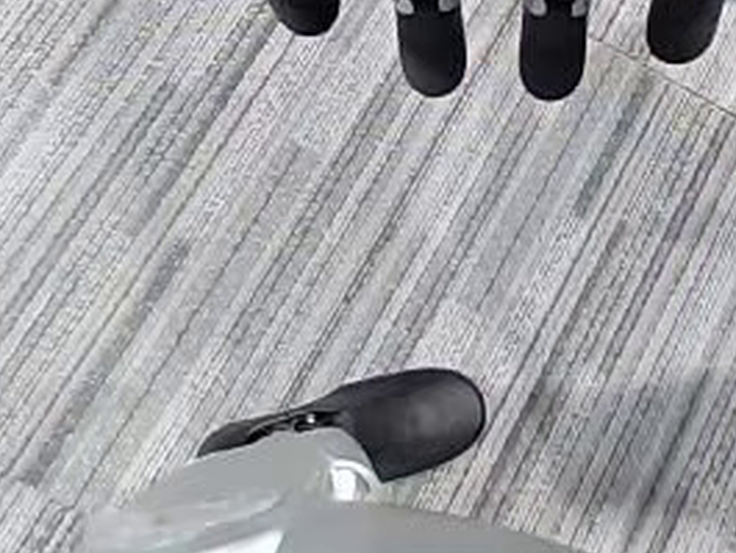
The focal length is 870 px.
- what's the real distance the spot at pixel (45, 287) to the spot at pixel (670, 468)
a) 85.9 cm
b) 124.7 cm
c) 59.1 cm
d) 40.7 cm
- d) 40.7 cm
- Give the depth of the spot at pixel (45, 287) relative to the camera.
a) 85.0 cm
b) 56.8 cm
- b) 56.8 cm
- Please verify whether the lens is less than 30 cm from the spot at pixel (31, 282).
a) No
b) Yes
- a) No
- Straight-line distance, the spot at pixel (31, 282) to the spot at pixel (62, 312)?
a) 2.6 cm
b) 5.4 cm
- a) 2.6 cm
